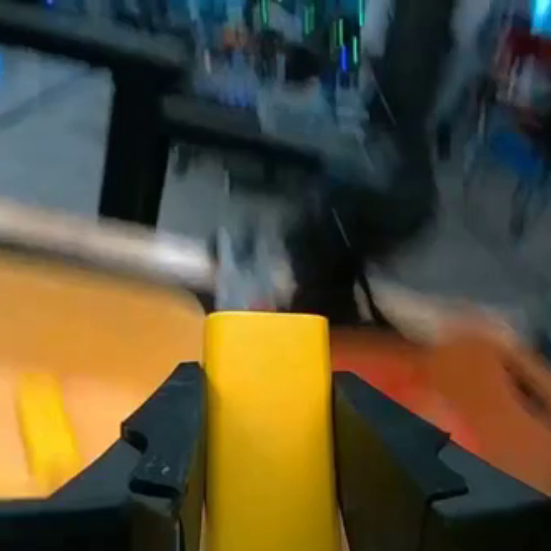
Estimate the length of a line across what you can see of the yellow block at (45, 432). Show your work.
Physical span ≈ 2.6 cm
Edge pixels: (22, 438), (70, 426)
Apparent span = sqrt((70 - 22)^2 + (438 - 426)^2) = 49 px
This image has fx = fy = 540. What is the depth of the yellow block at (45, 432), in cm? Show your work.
Depth = focal length * physical span / apparent span = 540 * 2.6 / 49 = 28.7 cm
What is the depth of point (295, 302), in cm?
43.2
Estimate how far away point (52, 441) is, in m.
0.284
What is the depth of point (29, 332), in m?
0.329
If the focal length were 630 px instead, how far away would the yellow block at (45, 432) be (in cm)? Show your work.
Depth = focal length * physical span / apparent span = 630 * 2.6 / 49 = 33.4 cm
